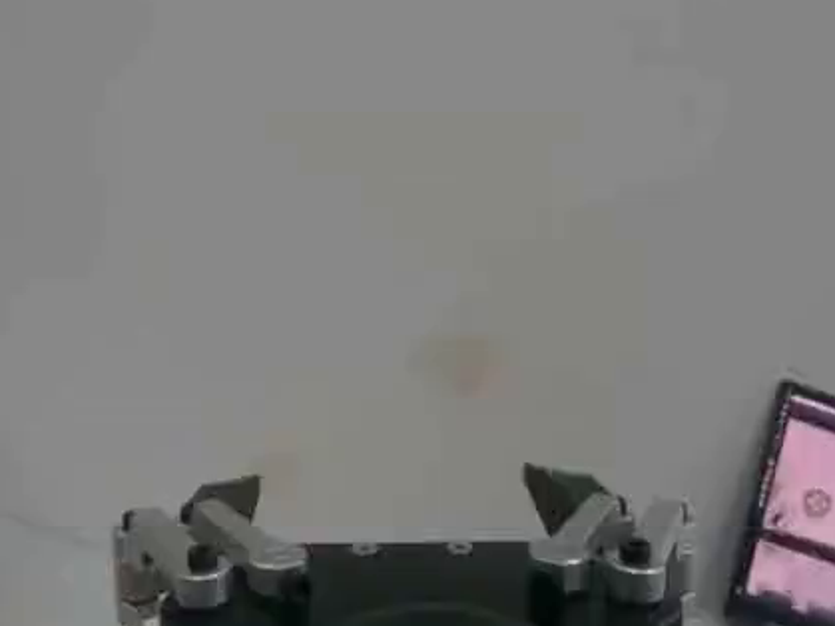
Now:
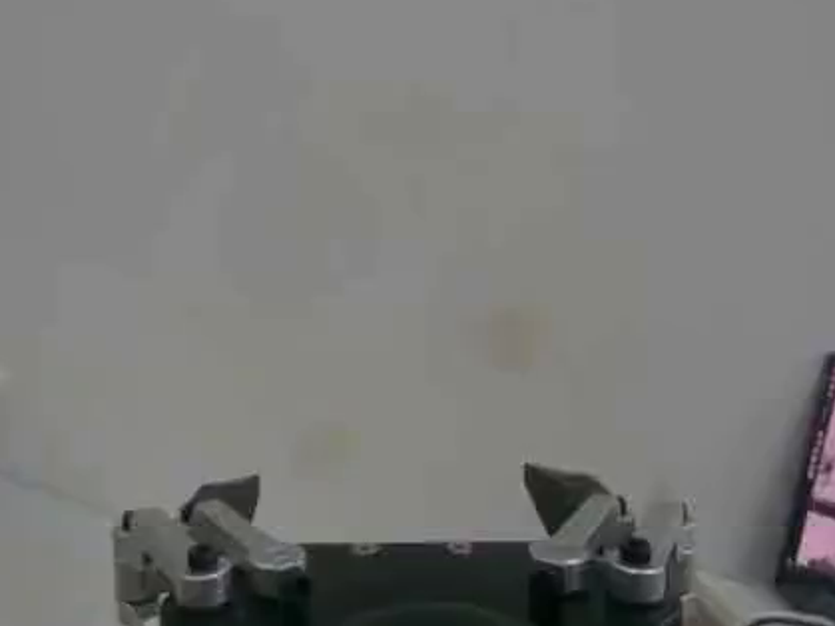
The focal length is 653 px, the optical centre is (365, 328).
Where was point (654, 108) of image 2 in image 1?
[607, 134]
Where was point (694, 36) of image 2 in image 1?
[646, 63]
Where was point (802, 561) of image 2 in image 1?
[751, 592]
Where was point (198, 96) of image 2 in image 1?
[149, 115]
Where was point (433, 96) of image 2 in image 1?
[385, 119]
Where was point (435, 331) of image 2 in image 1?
[386, 355]
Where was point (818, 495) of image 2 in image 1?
[768, 524]
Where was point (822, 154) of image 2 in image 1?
[773, 182]
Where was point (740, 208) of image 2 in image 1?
[692, 235]
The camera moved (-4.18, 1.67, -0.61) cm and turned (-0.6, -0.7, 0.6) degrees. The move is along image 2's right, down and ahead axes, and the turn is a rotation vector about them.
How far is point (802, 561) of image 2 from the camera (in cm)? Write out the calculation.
Same point in image 1: (751, 592)
Lens distortion: small
With the camera's turn undone = (751, 592) rotated by (0.6, 0.7, -0.6) degrees = (763, 582)
Shift in x = 763 - 802 = -39 px
Pixels from centre = 763 - 365 = 398 px
Depth = (focal length · move right - pixels from centre · move ahead) / shift = (653 · (-4.18) - 398 · (-0.61)) / (-39) = (-2729.54 - (-242.78)) / (-39) = -2486.76 / (-39) = 63.8 cm
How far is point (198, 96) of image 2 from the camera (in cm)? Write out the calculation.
Same point in image 1: (149, 115)
Lens distortion: small
With the camera's turn undone = (149, 115) rotated by (0.6, 0.7, -0.6) degrees = (155, 111)
Shift in x = 155 - 198 = -43 px
Pixels from centre = 155 - 365 = -210 px
Depth = (focal length · move right - pixels from centre · move ahead) / shift = (653 · (-4.18) - (-210) · (-0.61)) / (-43) = (-2729.54 - 128.1) / (-43) = -2857.64 / (-43) = 66.5 cm
